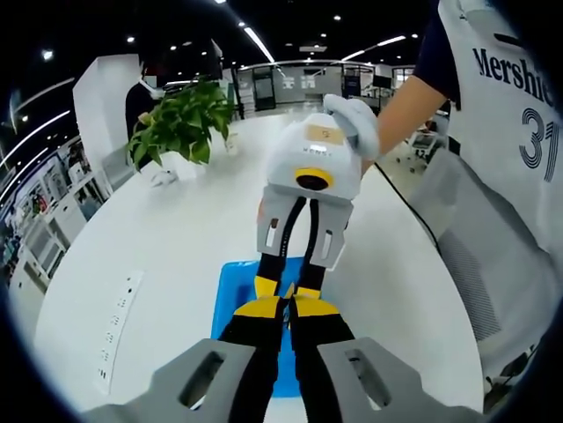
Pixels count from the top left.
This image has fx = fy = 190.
In this picture, how far from the camera is point <266, 226>? Measure in inches.
~6.7 in
How far would I have to move to get from the potted plant near <180, 123> to point <369, 92> in a straight line? Measure in inches.
~215.1 in
Depth estimate for the potted plant near <180, 123>, please. Measure in inches.
~16.5 in
Where along the depth axis is point <373, 248>, counting from the camera? Measure in inches.
~11.5 in
Compute the norm of the vector from point <372, 287> to point <224, 318>. Measure in inches.
~8.1 in
What's the range from the camera to point <179, 287>? Measure in inches.
~10.2 in
Give me the depth of point <224, 318>. Measure in inches.
~7.4 in
Point <303, 85> nearer to the lens than point <372, 287>? Answer yes or no.
No
